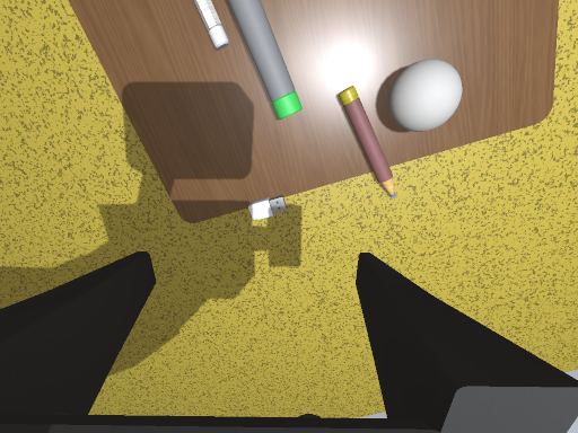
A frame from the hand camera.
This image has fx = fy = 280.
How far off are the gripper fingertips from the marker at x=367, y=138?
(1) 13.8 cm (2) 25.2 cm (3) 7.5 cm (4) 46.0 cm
1
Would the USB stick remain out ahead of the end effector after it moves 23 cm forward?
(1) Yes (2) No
2
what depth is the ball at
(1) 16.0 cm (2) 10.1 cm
1
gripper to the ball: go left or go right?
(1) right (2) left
1
